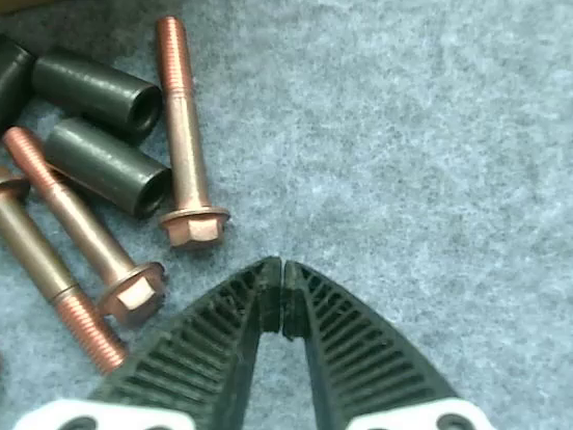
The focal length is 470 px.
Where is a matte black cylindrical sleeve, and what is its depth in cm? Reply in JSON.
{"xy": [110, 167], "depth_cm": 13.3}
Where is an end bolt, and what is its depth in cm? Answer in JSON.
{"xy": [133, 295], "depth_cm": 12.9}
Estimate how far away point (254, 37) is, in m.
0.152
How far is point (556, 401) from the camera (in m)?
0.128
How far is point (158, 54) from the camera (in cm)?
14.9
